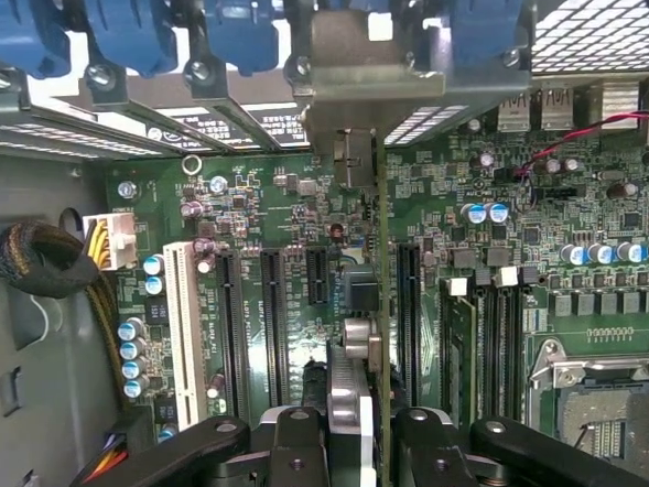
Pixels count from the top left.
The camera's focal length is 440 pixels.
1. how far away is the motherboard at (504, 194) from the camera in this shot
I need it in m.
0.195 meters
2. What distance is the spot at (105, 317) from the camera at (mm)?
196 millimeters
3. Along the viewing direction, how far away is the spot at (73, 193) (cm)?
18.3 centimeters
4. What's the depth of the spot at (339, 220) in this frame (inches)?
7.8 inches
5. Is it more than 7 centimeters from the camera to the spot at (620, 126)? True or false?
True
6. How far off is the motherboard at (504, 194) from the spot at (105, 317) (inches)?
7.4 inches
